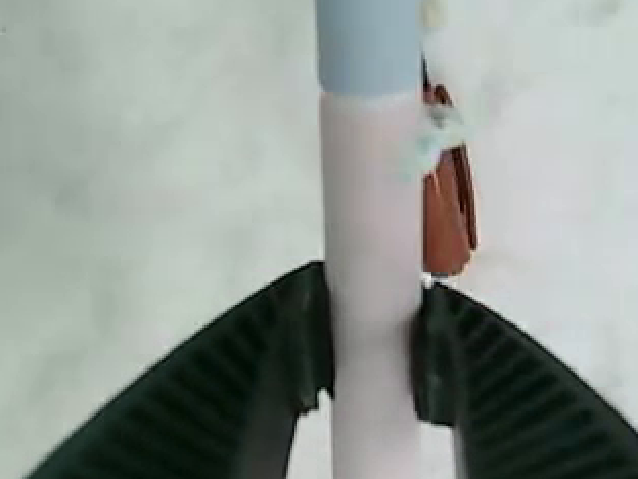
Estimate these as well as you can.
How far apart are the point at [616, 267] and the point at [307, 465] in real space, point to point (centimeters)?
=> 8.9 cm.
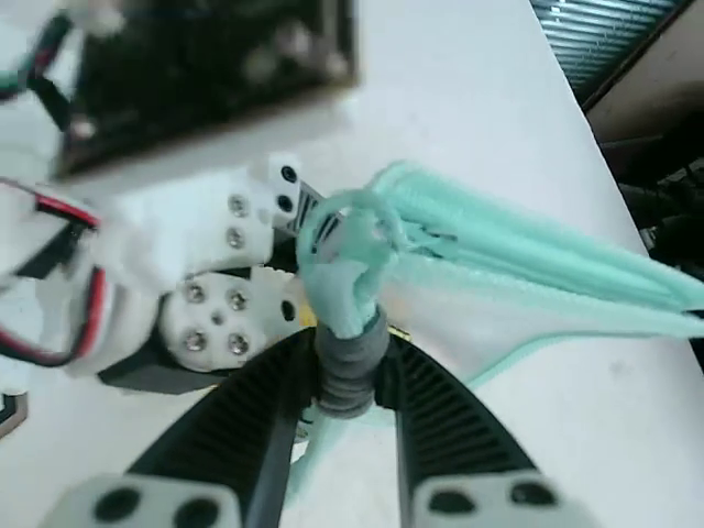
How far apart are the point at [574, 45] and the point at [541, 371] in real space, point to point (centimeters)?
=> 91.3 cm.
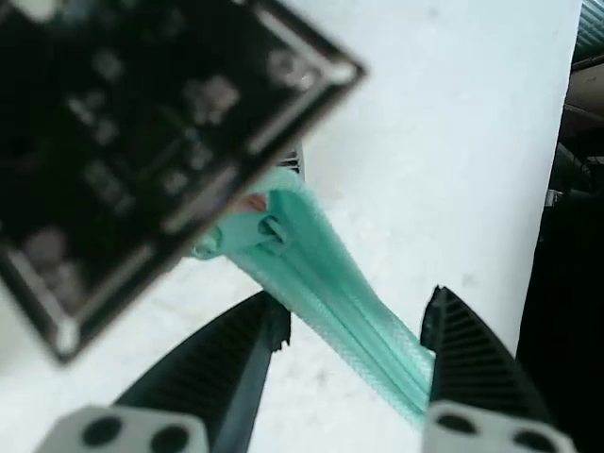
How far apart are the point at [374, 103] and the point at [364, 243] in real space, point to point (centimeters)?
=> 12.0 cm.
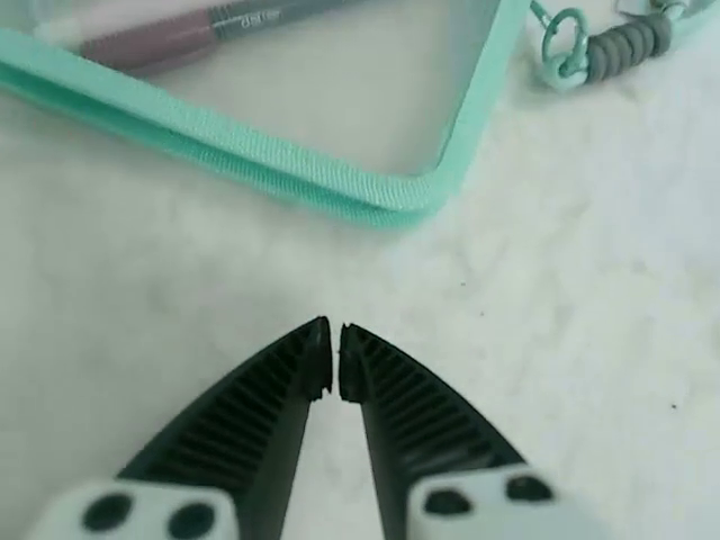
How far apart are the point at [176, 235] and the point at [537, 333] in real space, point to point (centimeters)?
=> 13.1 cm.
